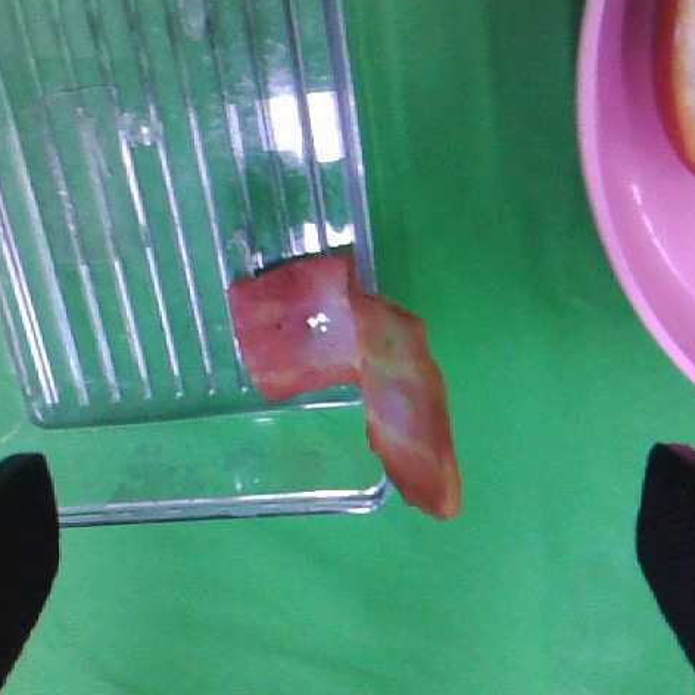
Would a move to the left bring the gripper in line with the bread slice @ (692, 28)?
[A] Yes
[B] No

B

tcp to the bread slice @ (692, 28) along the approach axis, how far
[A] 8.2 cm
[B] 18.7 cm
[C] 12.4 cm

A

